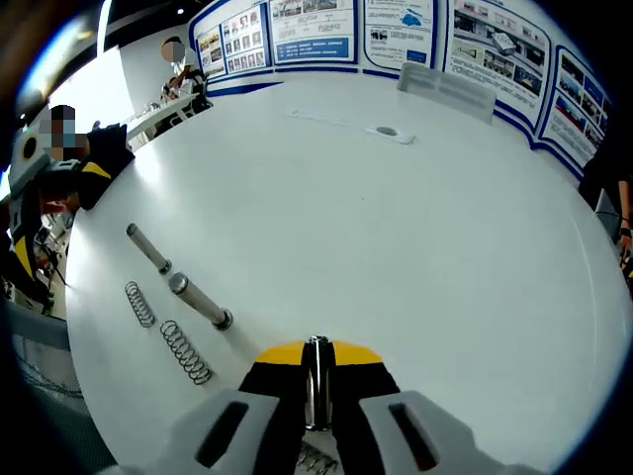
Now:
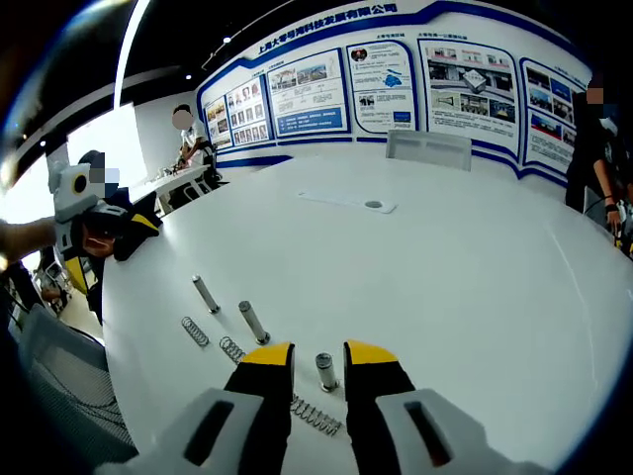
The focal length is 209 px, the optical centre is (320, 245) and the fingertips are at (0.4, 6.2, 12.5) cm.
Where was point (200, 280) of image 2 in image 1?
[137, 231]
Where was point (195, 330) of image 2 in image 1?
[140, 301]
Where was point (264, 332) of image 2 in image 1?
[221, 310]
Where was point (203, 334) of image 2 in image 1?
[148, 309]
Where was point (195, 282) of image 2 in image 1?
[130, 235]
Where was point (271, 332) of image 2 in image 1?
[233, 309]
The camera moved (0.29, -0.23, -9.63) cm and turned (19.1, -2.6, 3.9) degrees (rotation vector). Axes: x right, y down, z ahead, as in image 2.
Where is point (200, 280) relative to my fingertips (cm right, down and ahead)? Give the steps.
In image 1: (137, 231)
Lens distortion: too large to triangulate
Depth ≈ 21.5 cm
Right of the camera ≈ -14.1 cm
Down from the camera ≈ 4.2 cm
Offset = (right, down, depth) − fingertips = (-14.1, 4.2, 21.5) − (0.4, 6.2, 12.5) = (-14.5, -2.0, 9.0) cm
Between the fingers? no
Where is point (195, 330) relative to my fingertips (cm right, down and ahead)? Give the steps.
In image 1: (140, 301)
Lens distortion: large, but it has little effect on this depth
Without the rotation = (140, 301) rotated by (-19.1, 2.6, -3.9) degrees = (134, 397)
Parallax in y = 397 − 330 = 67 px
Pixels from centre = 397 − 245 = 152 px
Depth = (focal length × move down − pixels from centre × move ahead) / parallax = (209 × (-0.23) − 152 × (-9.63)) / 67 = (-48.07 − (-1463.76)) / 67 = 1415.69 / 67 = 21.1 cm
Right of the camera ≈ -15.6 cm
Down from the camera ≈ 10.6 cm
Offset = (right, down, depth) − fingertips = (-15.6, 10.6, 21.1) − (0.4, 6.2, 12.5) = (-16.0, 4.4, 8.6) cm
Between the fingers? no
